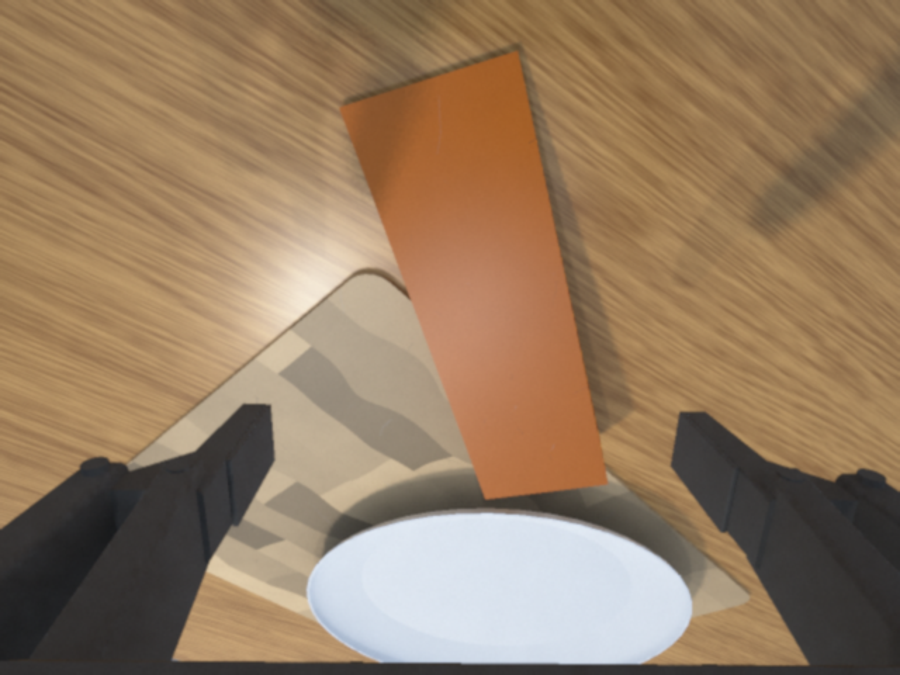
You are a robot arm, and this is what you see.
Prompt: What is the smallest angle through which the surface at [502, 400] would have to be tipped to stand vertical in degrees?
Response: 82 deg.

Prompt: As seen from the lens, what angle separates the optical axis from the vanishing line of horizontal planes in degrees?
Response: 49 deg.

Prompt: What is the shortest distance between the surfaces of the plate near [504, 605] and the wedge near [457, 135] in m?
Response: 0.016 m.

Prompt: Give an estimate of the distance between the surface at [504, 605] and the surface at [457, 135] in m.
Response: 0.254 m.

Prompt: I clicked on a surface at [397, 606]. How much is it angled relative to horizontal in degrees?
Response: 0 deg.

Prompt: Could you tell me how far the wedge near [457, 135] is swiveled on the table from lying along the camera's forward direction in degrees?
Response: 22 deg.

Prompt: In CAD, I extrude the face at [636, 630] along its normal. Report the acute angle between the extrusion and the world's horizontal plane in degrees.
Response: 66 deg.

